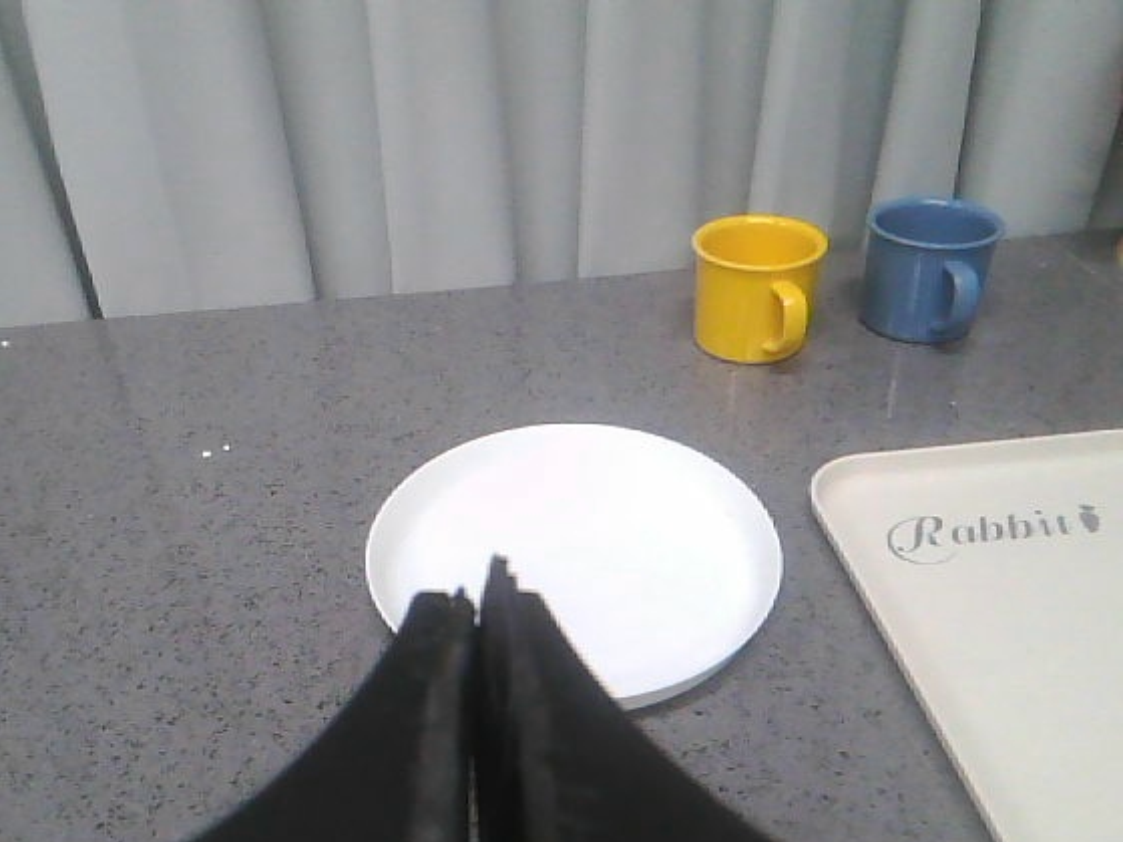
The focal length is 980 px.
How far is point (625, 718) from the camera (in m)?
0.084
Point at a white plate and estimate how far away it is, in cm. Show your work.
Location: (643, 541)
Endpoints: (397, 489), (766, 613)
Apparent span = √((766 - 397)² + (613 - 489)²) = 389 px
Actual span ≈ 18.5 cm
Distance = focal length × actual span / apparent span = 980 × 18.5 / 389 = 46.6 cm
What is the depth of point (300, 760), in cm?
7.6
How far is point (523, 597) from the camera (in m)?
0.110
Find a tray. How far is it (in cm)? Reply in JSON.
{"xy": [983, 551], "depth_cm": 44.4}
